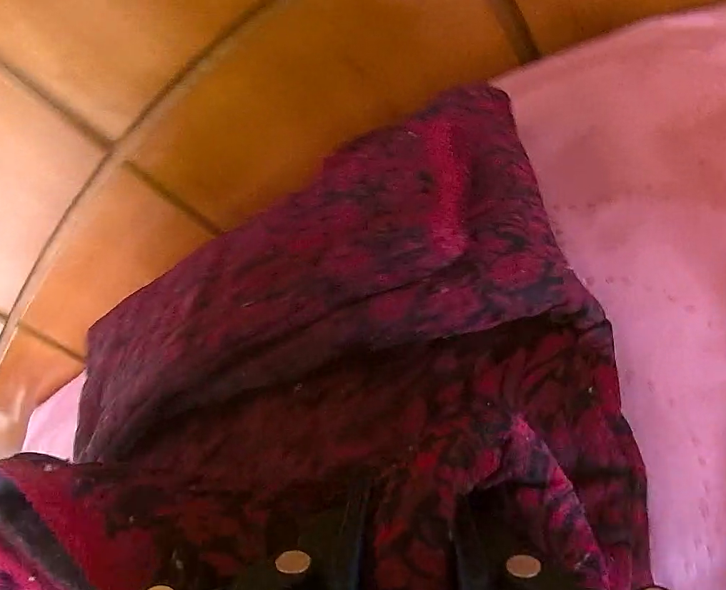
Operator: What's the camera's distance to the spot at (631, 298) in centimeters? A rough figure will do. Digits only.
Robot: 15
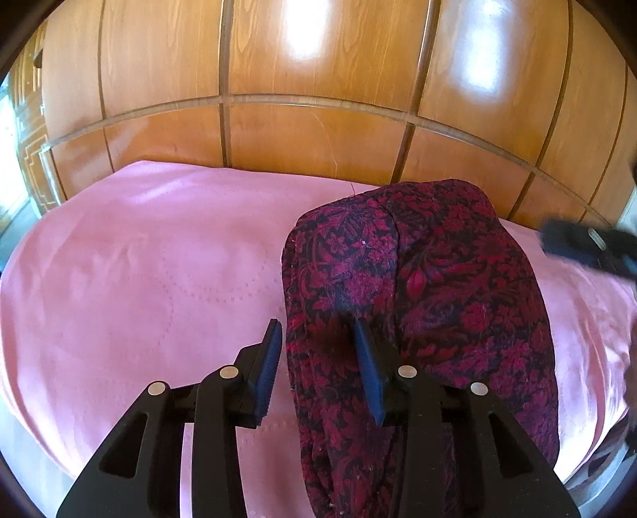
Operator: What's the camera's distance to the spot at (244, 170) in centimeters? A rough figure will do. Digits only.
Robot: 51
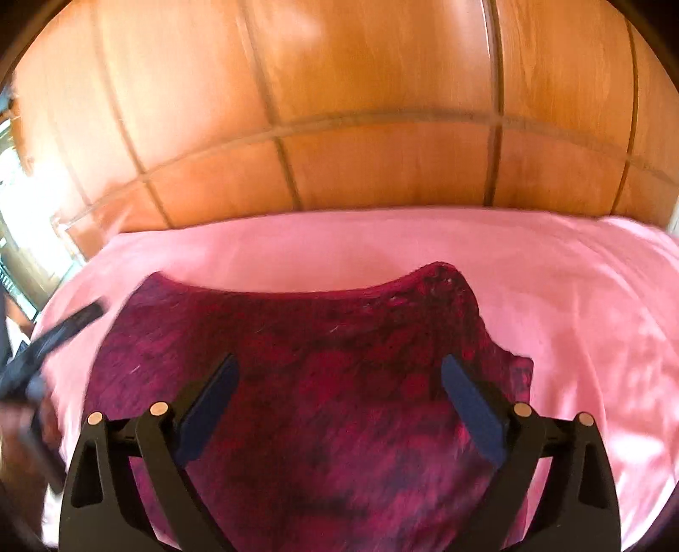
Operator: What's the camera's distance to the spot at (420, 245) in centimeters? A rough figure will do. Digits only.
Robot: 35
